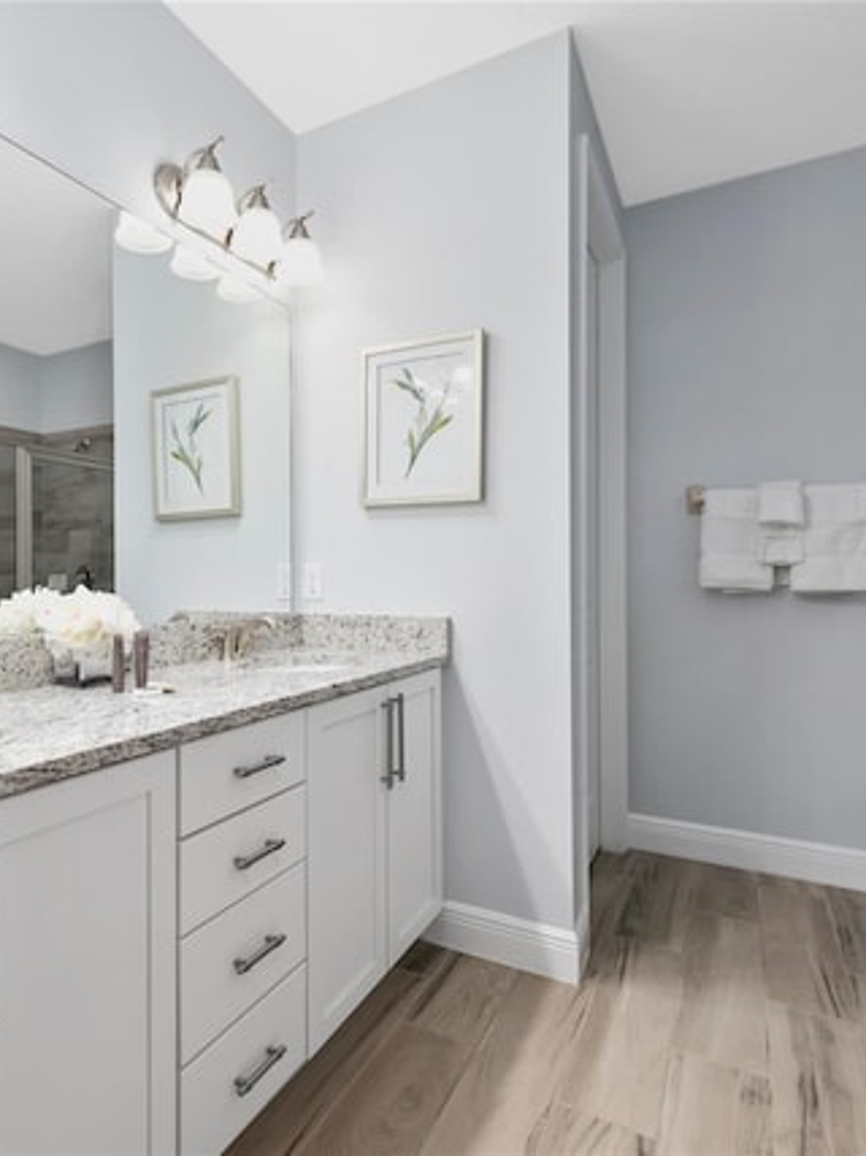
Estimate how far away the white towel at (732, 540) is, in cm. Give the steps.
Opposite edges: (736, 487), (736, 592)
Physical size ≈ 37.4 cm
Size in the image = 592 - 487 = 105 px
Focal length ≈ 730 px
Distance = focal length × physical size / size in the image = 730 × 37.4 / 105 = 260.0 cm
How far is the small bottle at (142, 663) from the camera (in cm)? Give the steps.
Opposite edges: (142, 629), (141, 689)
Physical size ≈ 13.1 cm
Size in the image = √((142 - 141)² + (689 - 629)²) = 60 px
Distance = focal length × physical size / size in the image = 730 × 13.1 / 60 = 159.4 cm
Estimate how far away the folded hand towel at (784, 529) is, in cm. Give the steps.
Opposite edges: (780, 481), (784, 567)
Physical size ≈ 29.7 cm
Size in the image = √((784 - 780)² + (567 - 481)²) = 86 px
Distance = focal length × physical size / size in the image = 730 × 29.7 / 86 = 252.1 cm
